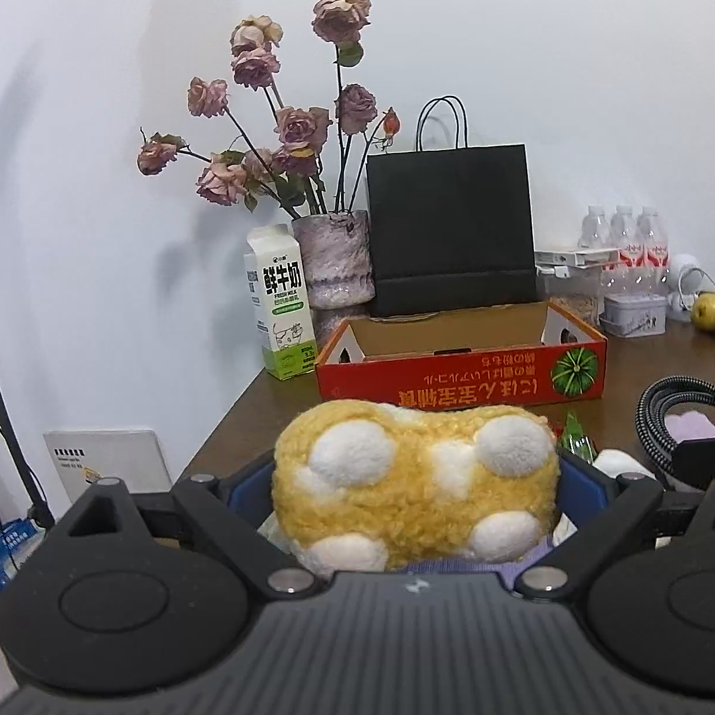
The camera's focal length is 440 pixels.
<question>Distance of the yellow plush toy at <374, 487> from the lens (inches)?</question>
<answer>~4.3 inches</answer>
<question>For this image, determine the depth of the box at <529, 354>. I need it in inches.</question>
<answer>~18.1 inches</answer>
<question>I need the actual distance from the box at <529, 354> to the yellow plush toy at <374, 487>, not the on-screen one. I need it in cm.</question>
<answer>~37.5 centimetres</answer>
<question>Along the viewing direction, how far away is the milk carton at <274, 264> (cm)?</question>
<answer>~60.9 centimetres</answer>
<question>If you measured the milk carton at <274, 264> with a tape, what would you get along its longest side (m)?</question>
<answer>~0.236 metres</answer>
